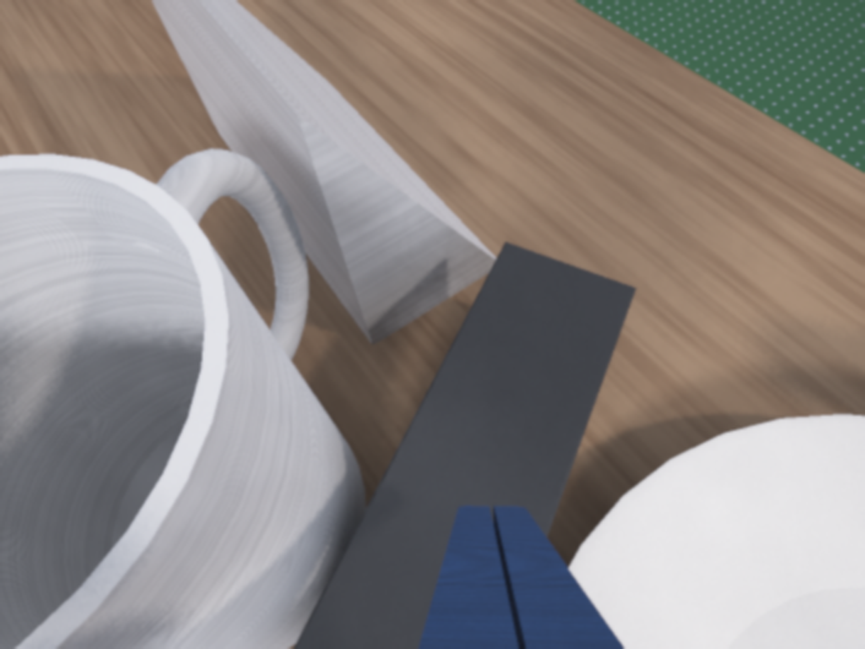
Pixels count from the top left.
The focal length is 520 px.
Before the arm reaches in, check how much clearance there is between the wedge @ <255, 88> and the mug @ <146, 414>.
0.005m
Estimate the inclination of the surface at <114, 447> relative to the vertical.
0 degrees
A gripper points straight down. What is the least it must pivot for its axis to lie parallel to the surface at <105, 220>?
0 degrees
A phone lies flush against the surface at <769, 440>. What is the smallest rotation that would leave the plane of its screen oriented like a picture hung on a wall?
70 degrees
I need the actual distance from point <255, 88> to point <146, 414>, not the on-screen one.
0.103m
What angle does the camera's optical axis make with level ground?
61 degrees
